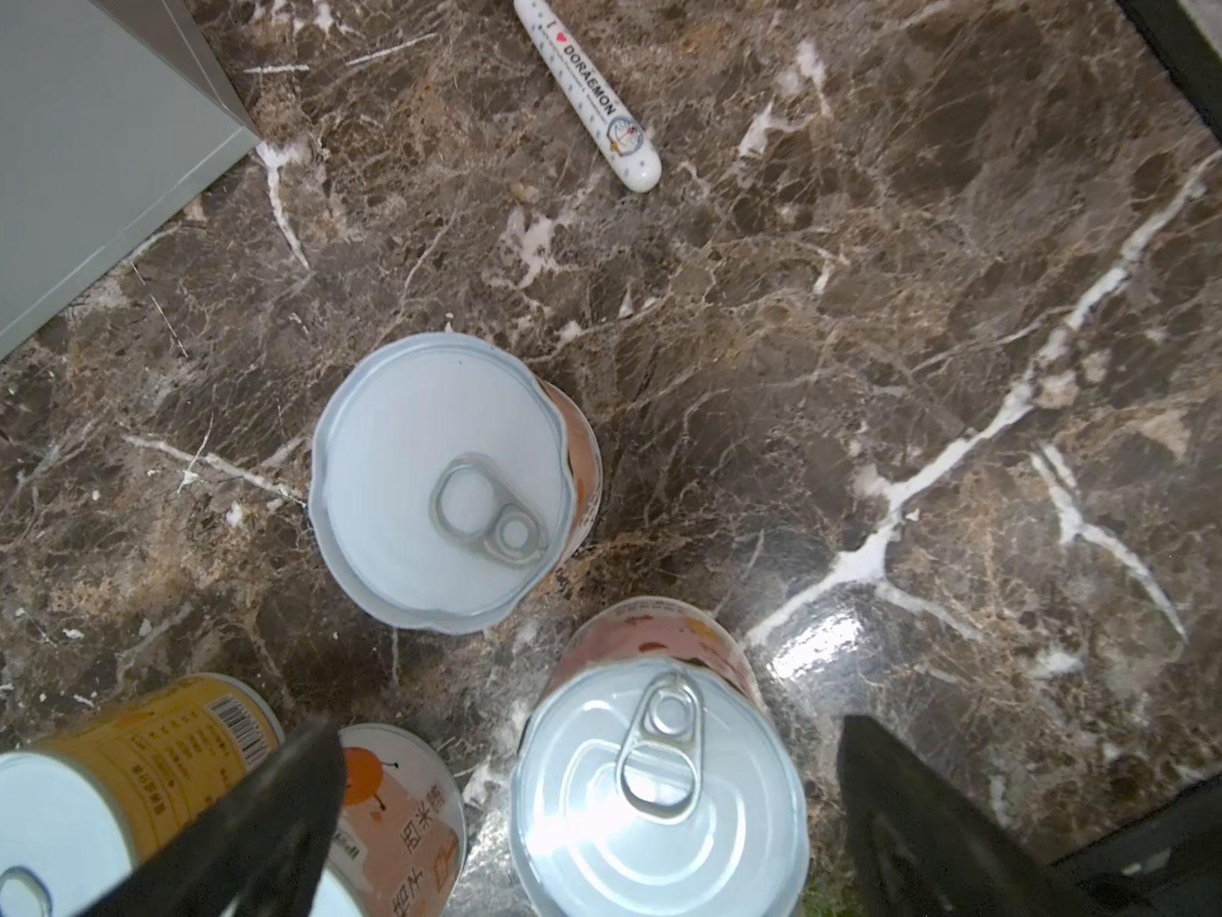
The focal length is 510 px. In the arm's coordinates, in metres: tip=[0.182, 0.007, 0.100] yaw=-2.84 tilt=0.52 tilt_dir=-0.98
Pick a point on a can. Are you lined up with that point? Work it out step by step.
Can: at (654, 785)
Spot straight below the gripper: (606, 670)
Offset right in the image ≈ 0.011 m
Offset up in the image ≈ -0.026 m
Image right, in the arm's axes = (cos(yaw), sin(yaw)) = (cos(-2.84), sin(-2.84)) = (-0.955, -0.297)
Image up, in the arm's axes = (-sin(yaw), cos(yaw)) = (0.297, -0.955)
Move = offset right · image right + offset up · image up = 0.011 · (-0.955, -0.297) + (-0.026) · (0.297, -0.955) = (-0.018, 0.022) m
Target = tip + move = (0.182, 0.007) + (-0.018, 0.022) = (0.164, 0.029) m
Distance to move = √((-0.018)² + 0.022²) = 0.028 m
Lined up (within 0.02 m)? 0.028 ≥ 0.02, so no
